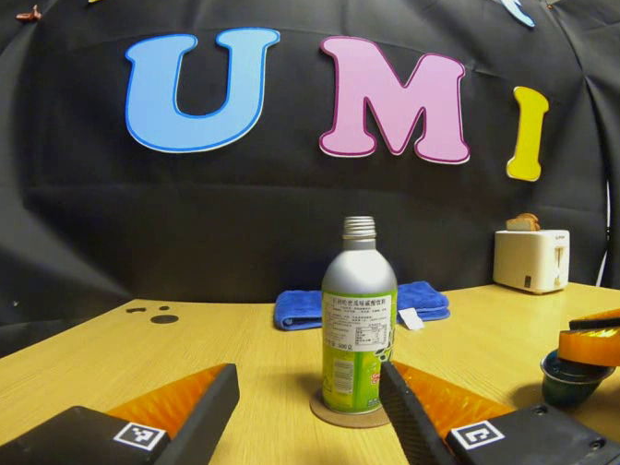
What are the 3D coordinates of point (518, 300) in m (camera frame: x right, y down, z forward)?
(0.445, 0.164, 0.499)

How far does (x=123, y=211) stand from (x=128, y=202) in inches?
0.89

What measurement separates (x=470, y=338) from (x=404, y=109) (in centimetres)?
46.3

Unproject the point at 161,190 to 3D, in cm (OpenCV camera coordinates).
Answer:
(-26.3, -8.4, 47.3)

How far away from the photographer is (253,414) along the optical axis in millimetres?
205

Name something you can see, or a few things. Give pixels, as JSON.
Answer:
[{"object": "water bottle", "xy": [358, 327]}, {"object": "teacup", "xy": [567, 383]}]

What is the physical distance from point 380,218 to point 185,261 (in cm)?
37.3

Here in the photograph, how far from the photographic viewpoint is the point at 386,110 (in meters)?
0.49

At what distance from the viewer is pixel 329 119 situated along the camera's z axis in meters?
0.49

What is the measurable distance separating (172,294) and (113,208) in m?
0.22

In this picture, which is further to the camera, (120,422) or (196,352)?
(196,352)

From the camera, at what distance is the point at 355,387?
0.20 meters

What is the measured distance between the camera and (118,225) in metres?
0.47

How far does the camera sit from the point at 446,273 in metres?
0.60

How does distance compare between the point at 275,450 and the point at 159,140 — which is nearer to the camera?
the point at 275,450

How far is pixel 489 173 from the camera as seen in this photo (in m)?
0.57

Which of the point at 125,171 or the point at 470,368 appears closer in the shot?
the point at 470,368

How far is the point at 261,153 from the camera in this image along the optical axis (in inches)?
18.99
